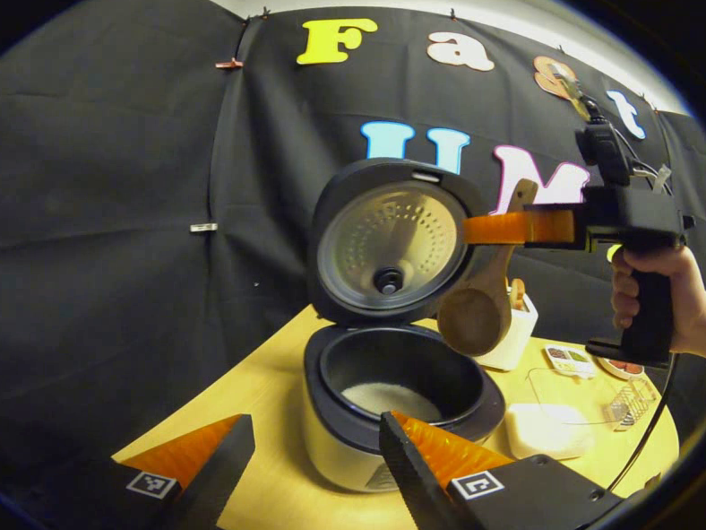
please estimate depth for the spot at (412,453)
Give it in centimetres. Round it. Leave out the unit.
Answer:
9
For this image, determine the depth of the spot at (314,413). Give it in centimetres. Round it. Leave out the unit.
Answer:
24
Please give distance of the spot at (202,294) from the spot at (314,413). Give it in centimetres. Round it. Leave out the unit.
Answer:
77
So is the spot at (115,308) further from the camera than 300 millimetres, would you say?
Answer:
Yep.
